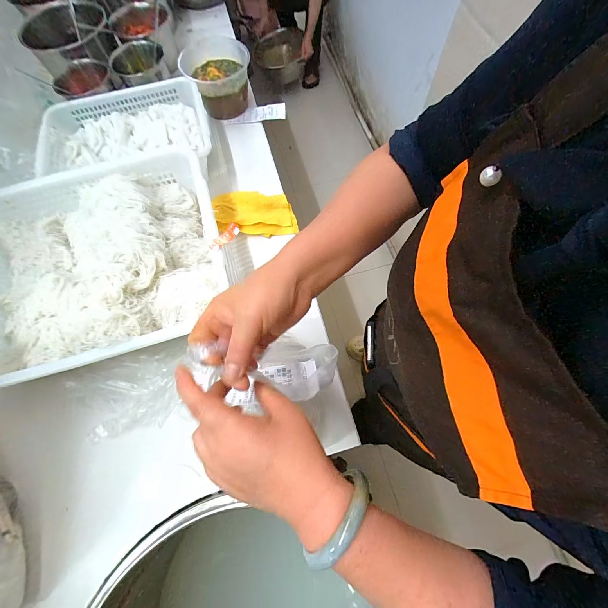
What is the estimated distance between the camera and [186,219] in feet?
1.949

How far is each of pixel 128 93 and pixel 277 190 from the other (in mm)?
486

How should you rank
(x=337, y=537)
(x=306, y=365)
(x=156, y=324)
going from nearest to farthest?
(x=337, y=537), (x=306, y=365), (x=156, y=324)

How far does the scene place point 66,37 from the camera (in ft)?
2.688

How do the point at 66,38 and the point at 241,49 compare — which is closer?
the point at 241,49

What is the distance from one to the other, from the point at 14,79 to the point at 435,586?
1054 millimetres

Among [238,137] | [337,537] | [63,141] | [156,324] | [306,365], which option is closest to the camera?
[337,537]

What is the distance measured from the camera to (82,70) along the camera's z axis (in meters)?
0.708

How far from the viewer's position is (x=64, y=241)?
1.897ft

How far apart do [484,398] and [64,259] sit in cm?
72.1

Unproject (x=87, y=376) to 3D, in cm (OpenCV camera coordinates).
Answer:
(-39.2, 13.1, 51.5)

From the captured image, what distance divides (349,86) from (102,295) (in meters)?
2.080

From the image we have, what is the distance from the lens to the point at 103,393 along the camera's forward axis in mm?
509

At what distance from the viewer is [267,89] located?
2.085 m

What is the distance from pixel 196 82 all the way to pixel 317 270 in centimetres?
67.3

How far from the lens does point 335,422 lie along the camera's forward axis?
1.635 feet

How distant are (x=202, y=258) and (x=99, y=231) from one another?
7.17 inches

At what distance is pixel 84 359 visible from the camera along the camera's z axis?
1.373 feet

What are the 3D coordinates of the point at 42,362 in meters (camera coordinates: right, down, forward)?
(-0.391, 0.087, 0.426)

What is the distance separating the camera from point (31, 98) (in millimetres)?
633

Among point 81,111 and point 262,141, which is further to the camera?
point 262,141

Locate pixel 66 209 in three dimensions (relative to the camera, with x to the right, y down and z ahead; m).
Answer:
(-0.487, -0.193, 0.583)

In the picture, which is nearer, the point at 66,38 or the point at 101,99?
the point at 101,99
